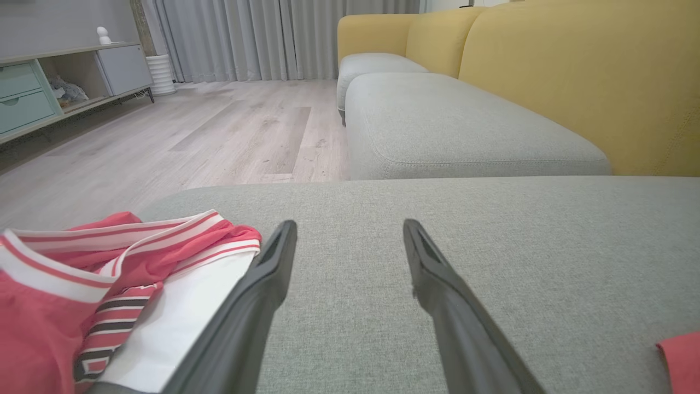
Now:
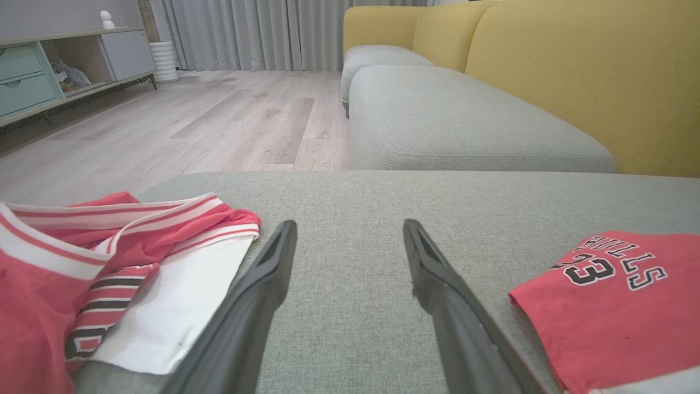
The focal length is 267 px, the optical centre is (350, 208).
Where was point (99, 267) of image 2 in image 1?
[105, 289]
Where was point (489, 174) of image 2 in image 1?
[484, 181]
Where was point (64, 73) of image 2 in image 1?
[62, 89]
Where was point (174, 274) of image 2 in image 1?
[178, 293]
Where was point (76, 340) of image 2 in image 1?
[84, 362]
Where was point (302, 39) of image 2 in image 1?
[297, 49]
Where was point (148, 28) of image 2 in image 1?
[144, 42]
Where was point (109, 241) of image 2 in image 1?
[114, 262]
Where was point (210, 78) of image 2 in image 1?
[206, 90]
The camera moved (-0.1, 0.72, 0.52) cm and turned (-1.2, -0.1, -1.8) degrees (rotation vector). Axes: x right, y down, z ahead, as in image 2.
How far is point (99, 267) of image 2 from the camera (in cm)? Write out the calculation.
Match in image 1: (105, 289)
Lens distortion: too large to triangulate
Depth by eye ≈ 16.5 cm
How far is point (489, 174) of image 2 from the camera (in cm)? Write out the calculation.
Match in image 1: (484, 181)
Lens distortion: small
With the camera's turn undone = (484, 181) rotated by (1.2, 0.1, 1.8) degrees = (486, 180)
Disparity in y = 180 − 174 = 6 px, too small to triangulate
Depth by eye ≈ 39.1 cm
